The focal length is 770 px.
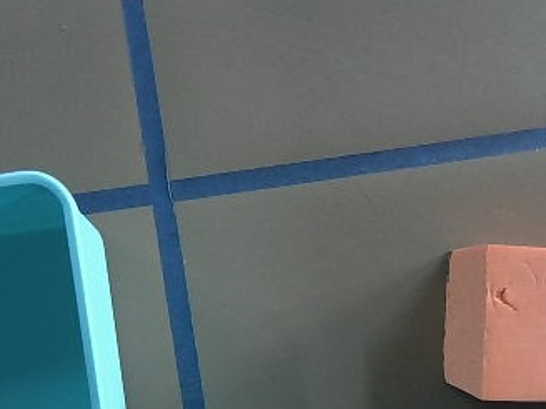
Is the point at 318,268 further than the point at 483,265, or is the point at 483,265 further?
the point at 318,268

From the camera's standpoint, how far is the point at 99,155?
35.2 centimetres

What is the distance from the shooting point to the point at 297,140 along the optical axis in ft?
1.172

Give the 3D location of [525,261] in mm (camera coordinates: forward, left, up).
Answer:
(299, -98, -22)

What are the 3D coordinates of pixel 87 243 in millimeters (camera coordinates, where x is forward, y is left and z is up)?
(283, 68, -14)

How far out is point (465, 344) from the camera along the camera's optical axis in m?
0.321

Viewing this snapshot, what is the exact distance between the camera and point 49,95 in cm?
35.3

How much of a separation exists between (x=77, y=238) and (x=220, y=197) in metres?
0.111

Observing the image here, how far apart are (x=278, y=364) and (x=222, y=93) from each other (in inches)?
4.96

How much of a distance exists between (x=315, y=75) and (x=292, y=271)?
0.296 feet

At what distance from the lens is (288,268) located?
35.2 cm

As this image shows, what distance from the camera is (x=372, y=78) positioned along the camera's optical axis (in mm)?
362

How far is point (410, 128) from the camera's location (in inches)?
14.19

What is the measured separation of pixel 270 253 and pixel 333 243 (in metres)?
0.029

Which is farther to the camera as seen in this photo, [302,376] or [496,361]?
[302,376]

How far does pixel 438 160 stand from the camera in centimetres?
36.0

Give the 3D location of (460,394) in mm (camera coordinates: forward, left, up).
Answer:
(351, -87, -88)

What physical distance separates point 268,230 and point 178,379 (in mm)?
79

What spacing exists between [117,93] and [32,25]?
4.8cm

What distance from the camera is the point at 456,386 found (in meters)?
0.329
